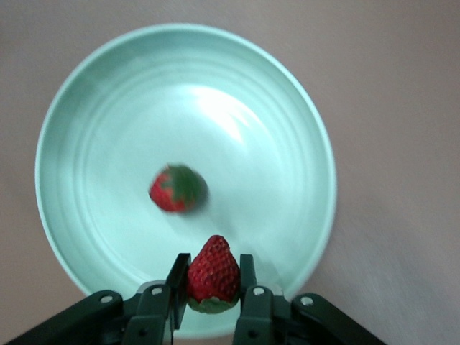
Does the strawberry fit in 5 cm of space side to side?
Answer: yes
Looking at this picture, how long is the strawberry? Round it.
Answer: 4 cm
